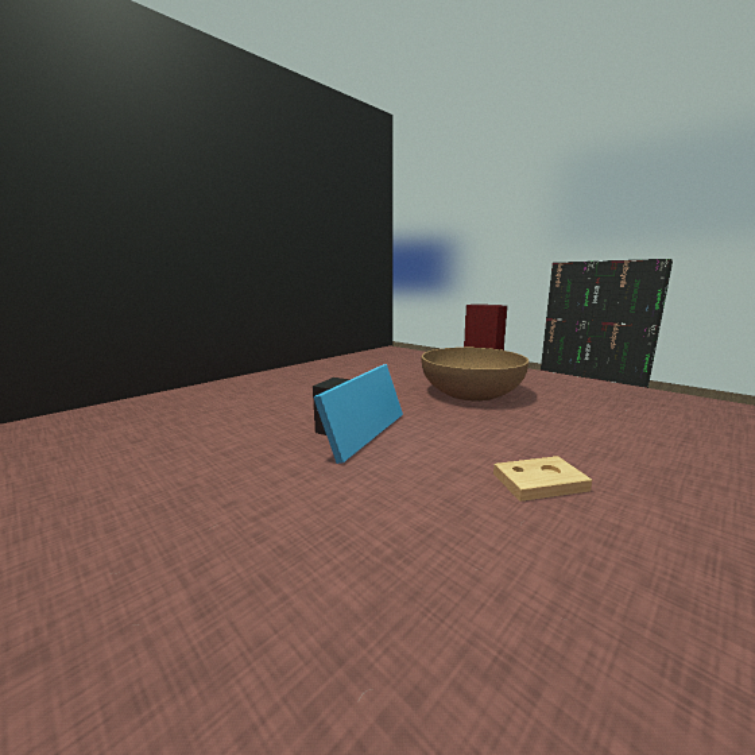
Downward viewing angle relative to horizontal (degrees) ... 15
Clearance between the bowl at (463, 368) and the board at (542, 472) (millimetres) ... 161
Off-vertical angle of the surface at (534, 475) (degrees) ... 88
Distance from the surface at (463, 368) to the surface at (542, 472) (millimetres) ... 200
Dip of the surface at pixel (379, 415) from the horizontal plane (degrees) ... 70
